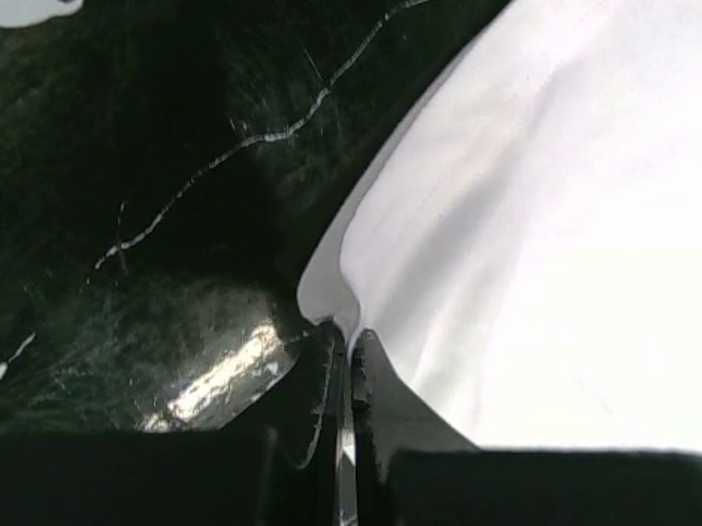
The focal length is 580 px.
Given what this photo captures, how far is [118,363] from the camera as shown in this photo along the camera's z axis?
14.9 centimetres

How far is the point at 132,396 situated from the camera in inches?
6.08

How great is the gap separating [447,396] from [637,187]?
90 millimetres

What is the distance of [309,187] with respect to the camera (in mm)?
147

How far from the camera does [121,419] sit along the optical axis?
157mm

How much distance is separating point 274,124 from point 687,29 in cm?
12.4

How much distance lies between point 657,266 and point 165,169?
0.169 m

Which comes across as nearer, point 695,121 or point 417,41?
point 417,41

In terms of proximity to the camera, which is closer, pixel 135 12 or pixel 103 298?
pixel 135 12

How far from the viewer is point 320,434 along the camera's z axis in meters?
0.080

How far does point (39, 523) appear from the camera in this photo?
30mm

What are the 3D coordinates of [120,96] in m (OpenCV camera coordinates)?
(-0.048, -0.035, 0.121)

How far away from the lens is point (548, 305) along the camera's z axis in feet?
0.625

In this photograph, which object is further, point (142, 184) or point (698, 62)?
point (698, 62)

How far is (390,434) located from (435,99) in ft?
0.315

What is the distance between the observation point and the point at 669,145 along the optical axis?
0.596 ft

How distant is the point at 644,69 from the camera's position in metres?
0.165

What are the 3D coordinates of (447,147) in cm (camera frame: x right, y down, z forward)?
(2.5, -3.1, 15.4)

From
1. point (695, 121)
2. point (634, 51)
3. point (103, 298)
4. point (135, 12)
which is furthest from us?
point (695, 121)

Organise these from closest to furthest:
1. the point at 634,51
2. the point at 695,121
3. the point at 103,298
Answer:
the point at 103,298, the point at 634,51, the point at 695,121

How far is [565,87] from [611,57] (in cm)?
1.6

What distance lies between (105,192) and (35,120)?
0.020 meters

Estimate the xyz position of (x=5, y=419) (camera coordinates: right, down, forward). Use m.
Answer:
(-0.086, 0.039, 0.144)
